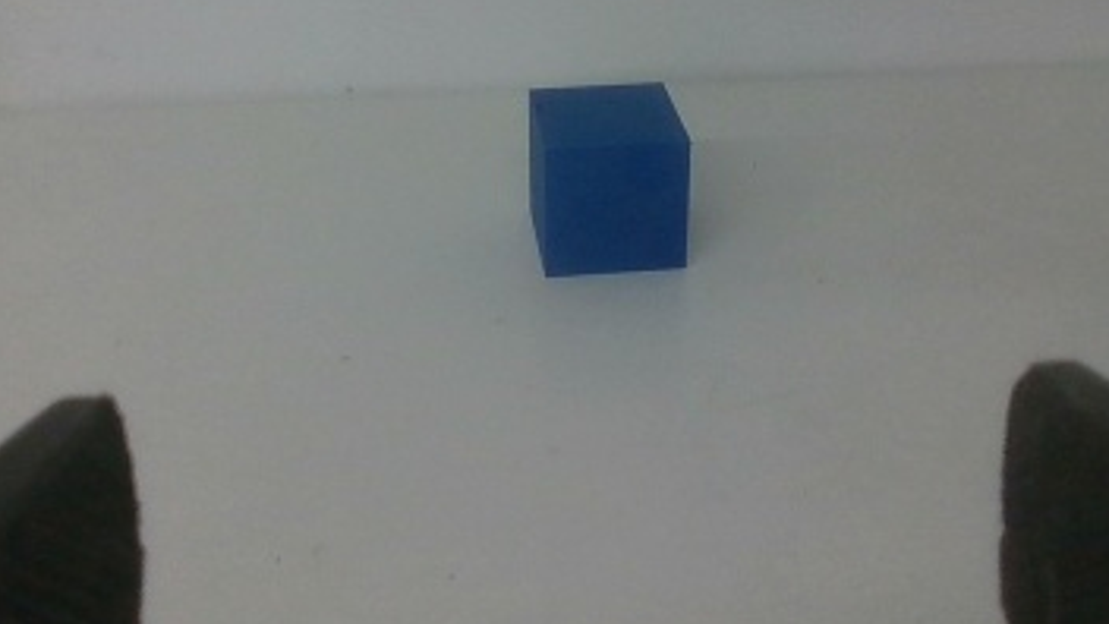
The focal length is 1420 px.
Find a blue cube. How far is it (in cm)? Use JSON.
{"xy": [609, 140], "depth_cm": 48.6}
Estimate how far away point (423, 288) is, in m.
0.503
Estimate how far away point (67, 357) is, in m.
0.470
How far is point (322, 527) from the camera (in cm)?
39.1
